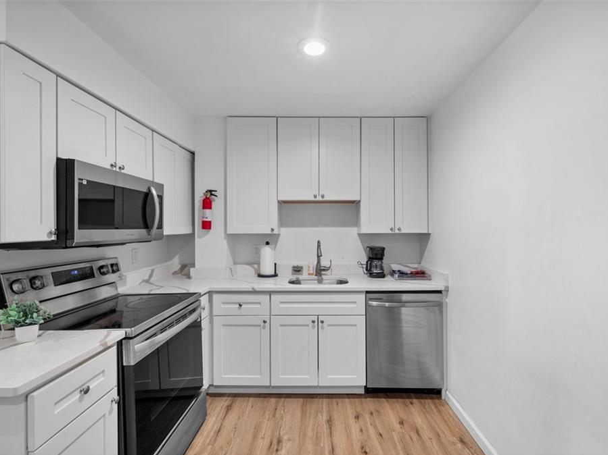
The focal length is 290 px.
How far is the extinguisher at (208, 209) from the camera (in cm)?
255.6
